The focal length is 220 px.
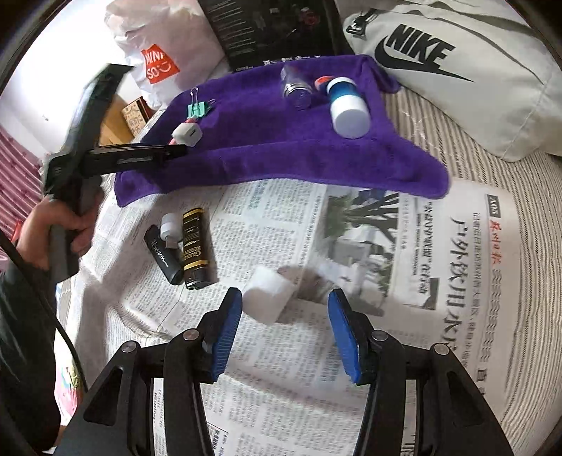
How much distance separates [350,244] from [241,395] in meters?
0.12

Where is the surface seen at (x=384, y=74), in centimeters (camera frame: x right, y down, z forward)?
(13.2, -20.2, 20.7)

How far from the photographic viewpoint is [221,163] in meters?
0.18

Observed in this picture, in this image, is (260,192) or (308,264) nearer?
(308,264)

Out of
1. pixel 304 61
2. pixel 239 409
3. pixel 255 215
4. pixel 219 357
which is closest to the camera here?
pixel 219 357

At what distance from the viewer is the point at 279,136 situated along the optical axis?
0.697 feet

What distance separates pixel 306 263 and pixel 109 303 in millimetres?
215

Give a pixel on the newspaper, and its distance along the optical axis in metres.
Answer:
[386,245], 0.136 metres

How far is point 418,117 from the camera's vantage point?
0.606 feet

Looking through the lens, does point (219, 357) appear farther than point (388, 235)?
No

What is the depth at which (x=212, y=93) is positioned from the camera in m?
0.31

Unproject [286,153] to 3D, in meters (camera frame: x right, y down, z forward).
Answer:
(0.004, -0.057, 0.159)

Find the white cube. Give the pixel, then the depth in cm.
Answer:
(268, 298), 12.0 cm

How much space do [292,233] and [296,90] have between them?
162mm

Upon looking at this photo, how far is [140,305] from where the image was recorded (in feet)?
0.55

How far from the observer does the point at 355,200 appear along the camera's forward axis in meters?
0.16

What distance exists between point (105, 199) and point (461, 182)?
1.668ft

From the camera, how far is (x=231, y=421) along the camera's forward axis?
0.10 meters

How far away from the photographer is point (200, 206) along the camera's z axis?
0.20 m
